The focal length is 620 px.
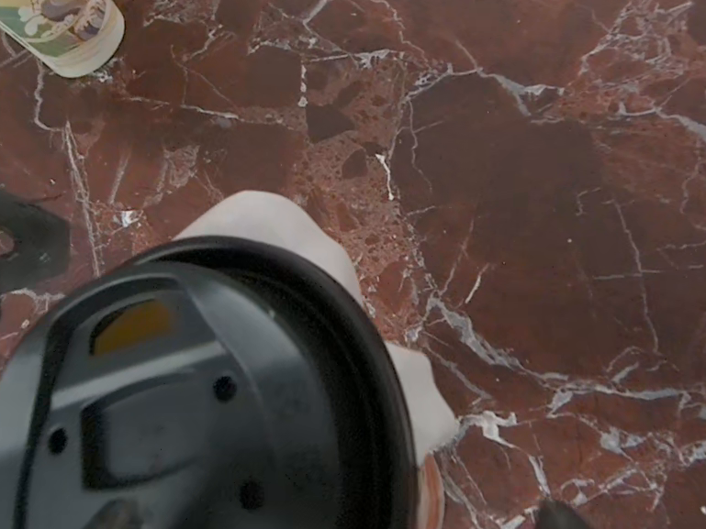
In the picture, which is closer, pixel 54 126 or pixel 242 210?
pixel 242 210

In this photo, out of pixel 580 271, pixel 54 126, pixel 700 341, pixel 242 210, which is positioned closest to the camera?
pixel 242 210

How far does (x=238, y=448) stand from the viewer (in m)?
0.104

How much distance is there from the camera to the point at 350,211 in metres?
0.324

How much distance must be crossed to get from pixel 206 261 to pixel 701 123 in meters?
0.263

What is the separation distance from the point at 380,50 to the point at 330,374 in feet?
0.910

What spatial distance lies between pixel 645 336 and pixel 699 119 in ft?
0.337

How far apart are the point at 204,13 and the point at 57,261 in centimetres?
26.8

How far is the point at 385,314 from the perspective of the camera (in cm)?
30.3

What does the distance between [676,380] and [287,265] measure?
8.12 inches

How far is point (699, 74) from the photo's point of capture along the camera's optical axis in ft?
0.983

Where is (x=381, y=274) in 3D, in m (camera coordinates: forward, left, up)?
(0.309, -0.013, -0.003)

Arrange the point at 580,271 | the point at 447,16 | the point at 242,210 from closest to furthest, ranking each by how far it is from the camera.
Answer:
the point at 242,210
the point at 580,271
the point at 447,16

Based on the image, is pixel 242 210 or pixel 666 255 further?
pixel 666 255

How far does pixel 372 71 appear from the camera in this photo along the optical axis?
347 mm

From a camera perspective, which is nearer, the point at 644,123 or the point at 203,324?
the point at 203,324

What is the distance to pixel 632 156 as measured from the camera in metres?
0.296

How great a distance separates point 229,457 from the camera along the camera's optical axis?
10.4 cm

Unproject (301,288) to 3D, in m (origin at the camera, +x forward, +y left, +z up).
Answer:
(0.121, 0.010, -0.004)

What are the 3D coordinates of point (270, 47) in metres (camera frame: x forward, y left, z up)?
(0.373, 0.053, 0.128)

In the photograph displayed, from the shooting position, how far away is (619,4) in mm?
321

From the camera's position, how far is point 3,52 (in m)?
0.436

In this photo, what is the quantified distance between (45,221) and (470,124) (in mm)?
218
